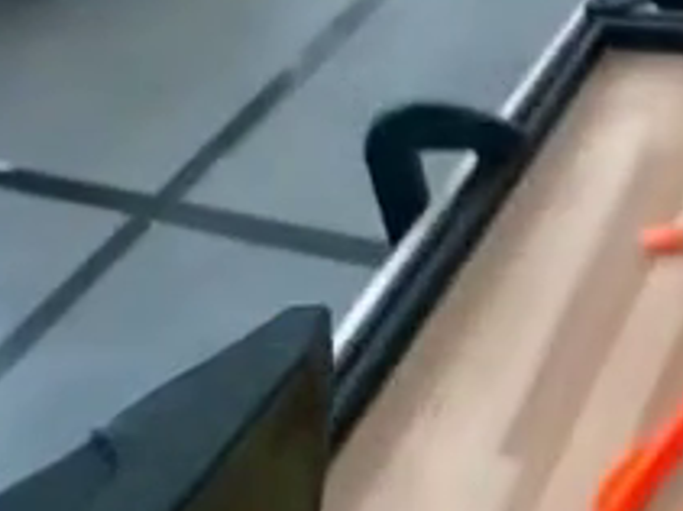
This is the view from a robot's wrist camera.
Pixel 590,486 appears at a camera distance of 43.5cm.
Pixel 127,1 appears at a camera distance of 328.8cm.
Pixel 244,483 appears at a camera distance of 7.8cm.
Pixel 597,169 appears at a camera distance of 59.0cm.
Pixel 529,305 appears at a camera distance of 52.5cm.
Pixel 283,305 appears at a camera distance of 198.2cm.
